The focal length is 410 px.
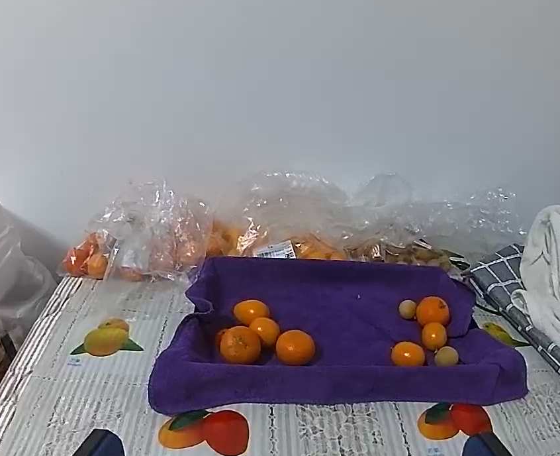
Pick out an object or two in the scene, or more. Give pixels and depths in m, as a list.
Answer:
- purple towel (340, 295): 0.524 m

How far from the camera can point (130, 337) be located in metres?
0.438

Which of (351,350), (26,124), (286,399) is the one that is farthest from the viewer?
(26,124)

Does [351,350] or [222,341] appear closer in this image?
[222,341]

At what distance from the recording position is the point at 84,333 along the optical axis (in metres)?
0.437

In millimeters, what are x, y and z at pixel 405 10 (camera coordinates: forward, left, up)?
(542, -182, 343)

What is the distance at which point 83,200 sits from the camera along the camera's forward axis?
64.5 centimetres

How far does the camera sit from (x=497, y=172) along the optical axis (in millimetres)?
642

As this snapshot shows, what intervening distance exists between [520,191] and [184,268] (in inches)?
23.40

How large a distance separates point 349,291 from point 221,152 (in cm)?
28.7

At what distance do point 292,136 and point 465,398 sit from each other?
1.439 ft

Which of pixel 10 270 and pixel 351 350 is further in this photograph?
pixel 10 270

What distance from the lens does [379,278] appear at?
0.540m

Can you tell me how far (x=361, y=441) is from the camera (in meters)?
0.323

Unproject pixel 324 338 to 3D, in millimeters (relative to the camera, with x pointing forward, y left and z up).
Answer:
(445, -50, -123)

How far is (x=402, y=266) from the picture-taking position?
542 mm

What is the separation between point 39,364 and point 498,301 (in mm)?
591

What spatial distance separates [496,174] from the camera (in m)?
0.645
